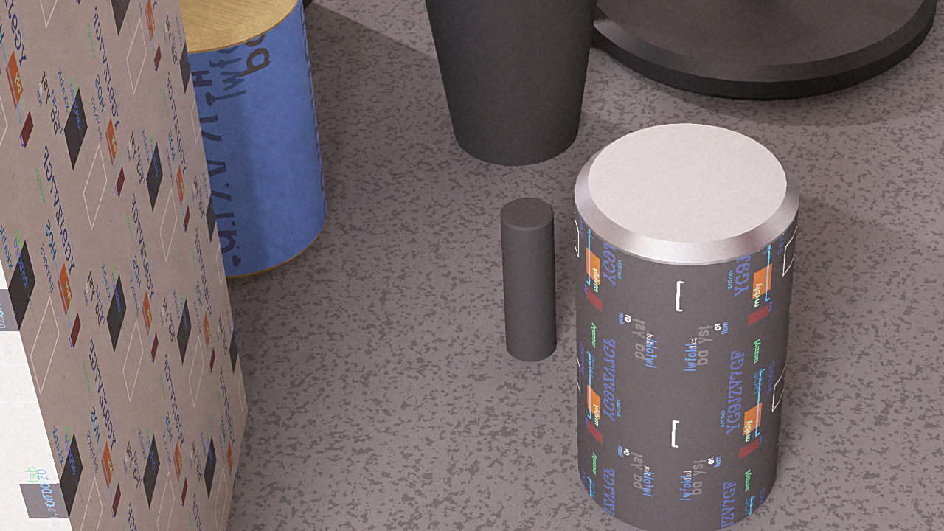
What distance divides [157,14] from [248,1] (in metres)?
0.14

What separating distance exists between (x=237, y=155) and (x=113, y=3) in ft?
0.67

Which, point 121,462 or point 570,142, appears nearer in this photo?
point 121,462

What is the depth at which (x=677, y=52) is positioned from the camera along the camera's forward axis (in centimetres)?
79.0

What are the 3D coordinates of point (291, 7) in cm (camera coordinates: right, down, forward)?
(-6.4, -9.2, 66.4)

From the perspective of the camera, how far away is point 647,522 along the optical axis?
59.9 cm

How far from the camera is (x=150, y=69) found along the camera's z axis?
20.22 inches

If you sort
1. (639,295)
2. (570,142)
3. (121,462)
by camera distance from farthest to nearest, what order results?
(570,142), (639,295), (121,462)

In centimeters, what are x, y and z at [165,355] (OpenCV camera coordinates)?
(-8.7, 2.6, 52.9)

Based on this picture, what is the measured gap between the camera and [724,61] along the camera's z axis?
78.3cm

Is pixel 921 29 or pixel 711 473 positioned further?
pixel 921 29

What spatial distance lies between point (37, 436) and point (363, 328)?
285 mm

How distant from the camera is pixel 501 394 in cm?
66.0

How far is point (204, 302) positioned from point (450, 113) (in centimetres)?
21.1

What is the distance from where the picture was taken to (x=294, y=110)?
68.4 cm

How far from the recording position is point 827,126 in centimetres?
77.5

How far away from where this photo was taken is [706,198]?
0.54 metres
